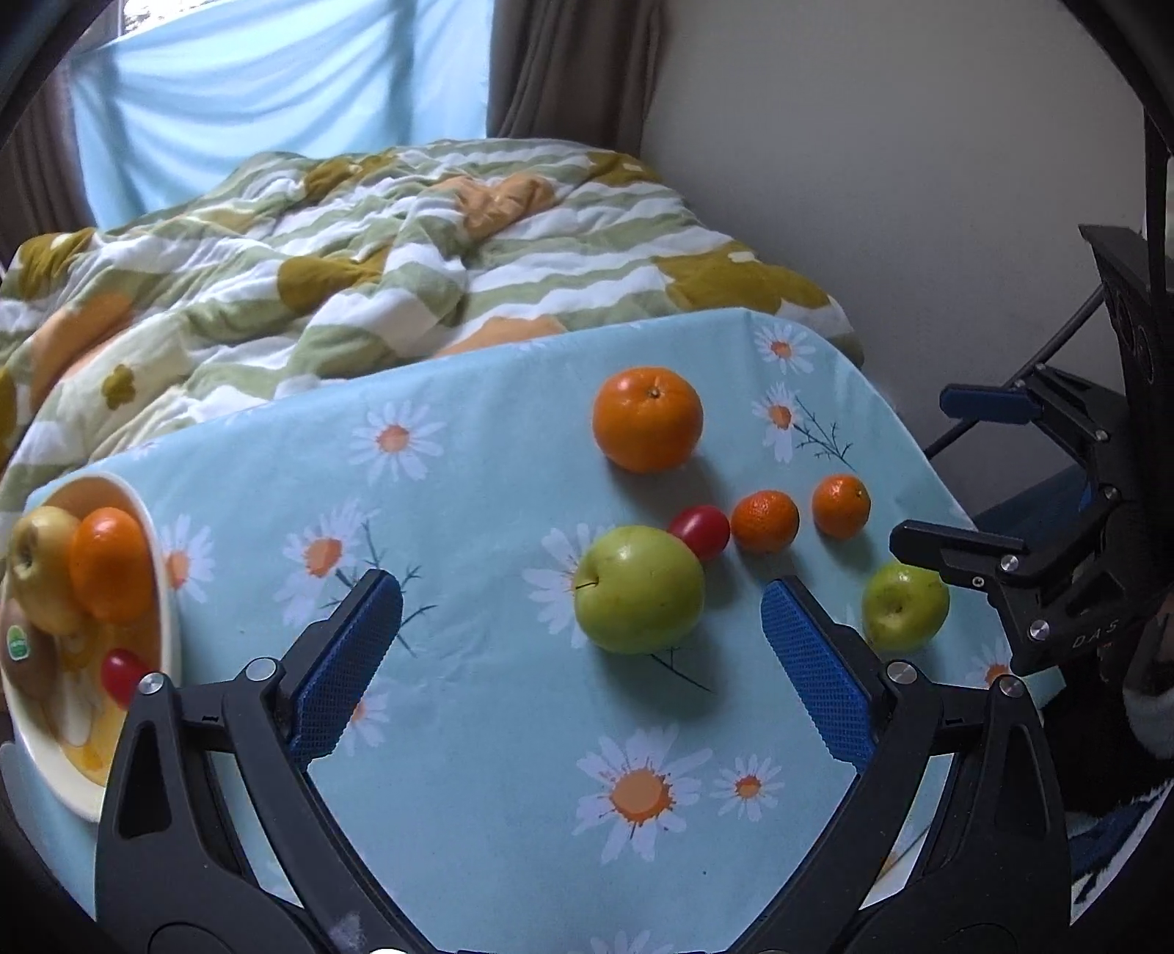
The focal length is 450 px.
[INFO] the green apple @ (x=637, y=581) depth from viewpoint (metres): 0.161
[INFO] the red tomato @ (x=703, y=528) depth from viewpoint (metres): 0.203
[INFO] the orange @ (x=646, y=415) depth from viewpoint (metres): 0.215
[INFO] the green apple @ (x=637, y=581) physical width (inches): 2.0
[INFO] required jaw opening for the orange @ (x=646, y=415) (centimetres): 5.6
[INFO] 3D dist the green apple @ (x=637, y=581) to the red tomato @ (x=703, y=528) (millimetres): 56
